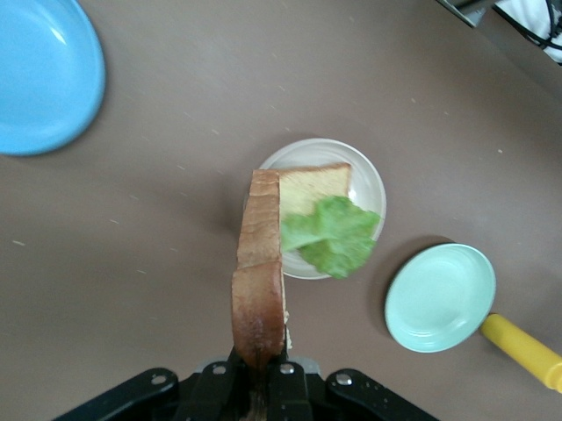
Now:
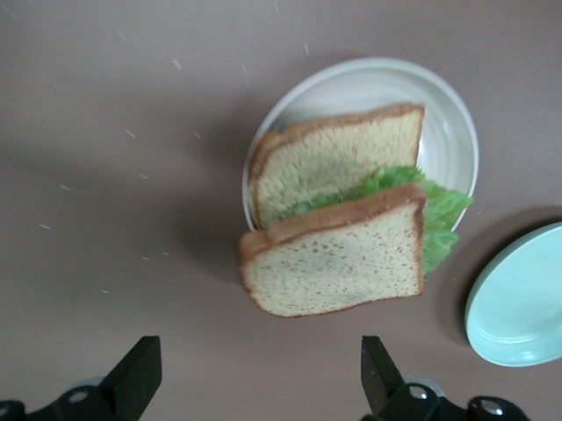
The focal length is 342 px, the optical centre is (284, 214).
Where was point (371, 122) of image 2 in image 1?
[320, 171]
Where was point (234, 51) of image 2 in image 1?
[246, 126]
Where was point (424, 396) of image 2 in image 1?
on the gripper
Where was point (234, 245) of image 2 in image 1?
[232, 244]
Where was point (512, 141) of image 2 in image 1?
[406, 191]
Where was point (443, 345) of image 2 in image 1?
[373, 336]
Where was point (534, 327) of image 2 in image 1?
[435, 325]
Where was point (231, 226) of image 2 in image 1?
[232, 231]
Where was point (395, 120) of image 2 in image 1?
[334, 170]
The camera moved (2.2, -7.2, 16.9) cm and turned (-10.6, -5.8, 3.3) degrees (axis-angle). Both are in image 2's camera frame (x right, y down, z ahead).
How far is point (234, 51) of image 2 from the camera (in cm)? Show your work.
In image 1: (246, 126)
Lens distortion: small
Corrected for the turn = (246, 126) rotated by (10.6, 5.8, -3.3) degrees = (272, 57)
Disparity in x = 272 - 234 = 38 px
Pixels from centre = 272 - 284 = -12 px
Depth = (focal length * move right - pixels from centre * move ahead) / disparity = (342 * 2.2 - (-12) * 16.9) / 38 = (752.4 - (-202.8)) / 38 = 955.2 / 38 = 25.1 cm
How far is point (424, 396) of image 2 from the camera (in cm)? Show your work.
In image 1: it moves with the camera, so can't triangulate
Depth by eye: about 10.1 cm
